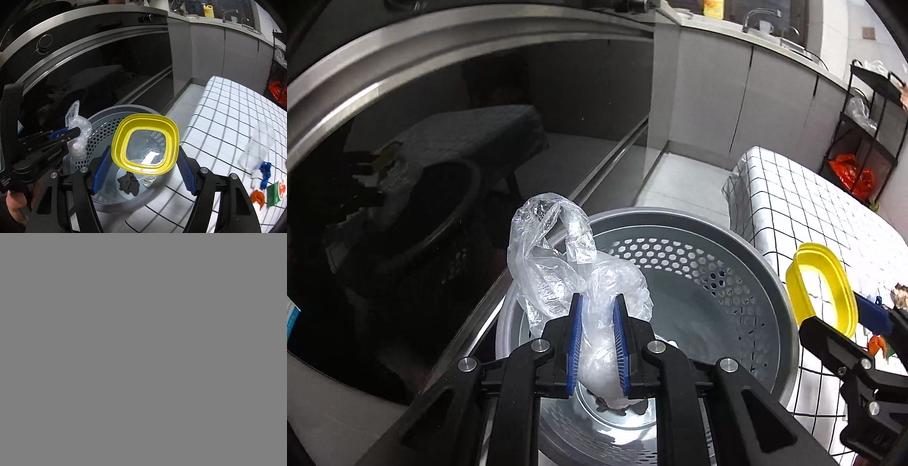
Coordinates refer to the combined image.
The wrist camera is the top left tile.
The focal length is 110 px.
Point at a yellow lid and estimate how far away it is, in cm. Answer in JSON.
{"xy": [124, 136], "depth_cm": 12.9}
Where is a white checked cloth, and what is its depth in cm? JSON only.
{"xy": [233, 111], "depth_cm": 24.2}
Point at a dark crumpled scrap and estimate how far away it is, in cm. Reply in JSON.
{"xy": [129, 184], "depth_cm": 35.2}
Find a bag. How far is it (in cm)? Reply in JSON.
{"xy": [85, 134], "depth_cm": 18.2}
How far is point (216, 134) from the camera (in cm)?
20.8
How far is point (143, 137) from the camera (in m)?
0.13
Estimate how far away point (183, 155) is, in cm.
9.4
